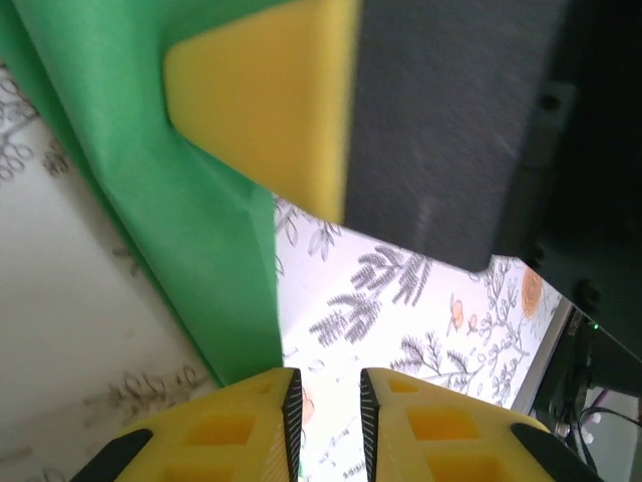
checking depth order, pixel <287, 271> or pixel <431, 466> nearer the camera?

Pixel <431, 466> is nearer the lens.

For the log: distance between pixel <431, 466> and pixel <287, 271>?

Looks like 6.5 cm.

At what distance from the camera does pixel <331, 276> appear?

Estimated at 12.2 cm.

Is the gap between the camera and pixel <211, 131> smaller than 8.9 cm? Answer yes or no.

yes

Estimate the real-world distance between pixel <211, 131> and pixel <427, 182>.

About 3.9 cm apart.

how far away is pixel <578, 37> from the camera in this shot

Around 6.1 cm.

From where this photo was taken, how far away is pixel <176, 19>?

7.1 cm.

